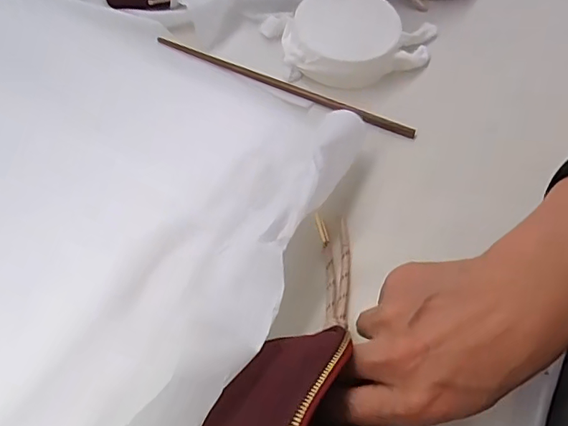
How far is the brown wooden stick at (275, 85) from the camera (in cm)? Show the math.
Endpoints: (156, 39), (415, 134)
Actual span: about 24.1 cm
Span in the image = sqrt((415 - 156)^2 + (134 - 39)^2) = 276 px
Focal length: about 510 px
Depth = focal length * actual span / span in the image = 510 * 24.1 / 276 = 44.5 cm
